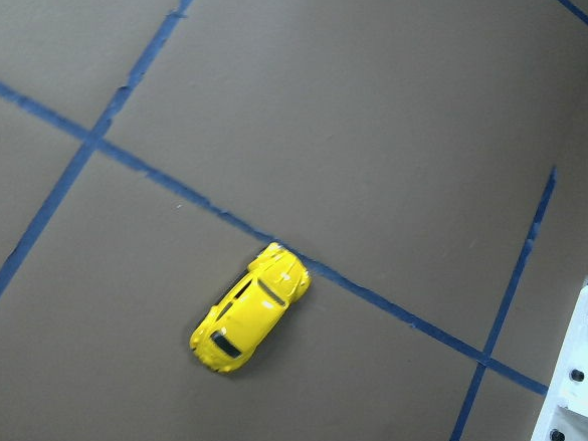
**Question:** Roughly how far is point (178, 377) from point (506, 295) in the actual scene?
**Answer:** About 31.0 cm, straight-line.

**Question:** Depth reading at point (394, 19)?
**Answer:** Depth: 44.2 cm.

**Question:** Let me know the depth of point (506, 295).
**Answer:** The camera is 44.8 cm from point (506, 295).

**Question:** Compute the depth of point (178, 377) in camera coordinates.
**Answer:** I'd estimate 36.2 cm.

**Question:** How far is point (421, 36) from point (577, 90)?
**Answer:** My estimate is 19.2 cm.

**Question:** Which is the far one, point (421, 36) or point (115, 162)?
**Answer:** Looks like point (421, 36).

